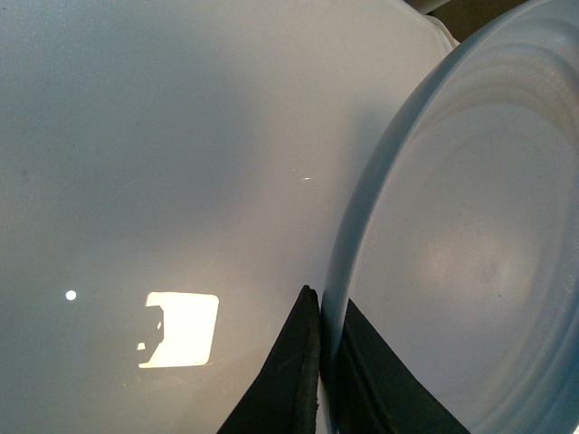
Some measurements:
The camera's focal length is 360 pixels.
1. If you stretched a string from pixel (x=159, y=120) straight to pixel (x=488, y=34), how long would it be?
28.5 centimetres.
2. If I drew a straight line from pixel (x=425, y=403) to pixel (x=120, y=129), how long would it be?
31.3 centimetres.
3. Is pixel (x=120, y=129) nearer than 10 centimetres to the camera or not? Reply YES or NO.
NO.
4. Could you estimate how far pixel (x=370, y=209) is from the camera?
8.5 centimetres.
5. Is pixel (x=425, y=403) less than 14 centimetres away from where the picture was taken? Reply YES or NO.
YES.
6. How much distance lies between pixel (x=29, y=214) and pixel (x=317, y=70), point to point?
31.9 centimetres.
